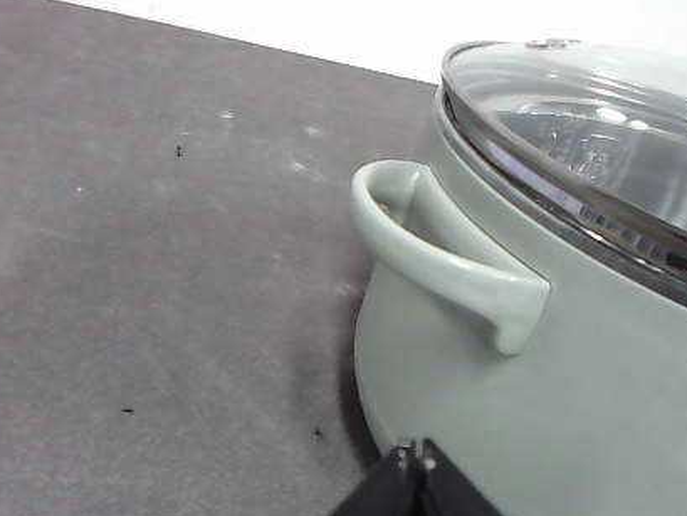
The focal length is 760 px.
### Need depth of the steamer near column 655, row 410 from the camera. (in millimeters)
~192 millimeters

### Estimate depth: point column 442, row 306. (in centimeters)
~23.9 centimeters

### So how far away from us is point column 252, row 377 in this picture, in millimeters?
~329 millimeters

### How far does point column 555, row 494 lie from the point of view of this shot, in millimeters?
~217 millimeters

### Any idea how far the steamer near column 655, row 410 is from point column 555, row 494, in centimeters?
~4.4 centimeters

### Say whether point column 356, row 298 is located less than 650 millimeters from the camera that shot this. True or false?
true

